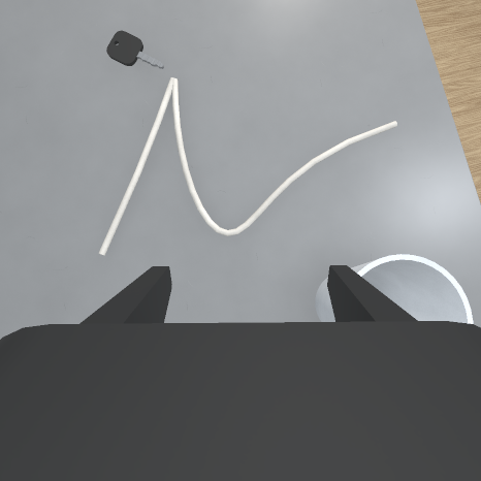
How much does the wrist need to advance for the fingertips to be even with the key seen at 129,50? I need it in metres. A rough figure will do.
I'd say 0.20 m.
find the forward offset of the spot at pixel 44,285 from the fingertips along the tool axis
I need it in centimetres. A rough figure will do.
Approx. 10 cm.
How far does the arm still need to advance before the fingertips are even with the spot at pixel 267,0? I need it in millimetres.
Estimated 240 mm.
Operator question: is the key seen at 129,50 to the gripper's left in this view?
yes
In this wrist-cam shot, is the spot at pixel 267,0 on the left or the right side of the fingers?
Right, that's it.
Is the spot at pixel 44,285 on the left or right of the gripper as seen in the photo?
Left!
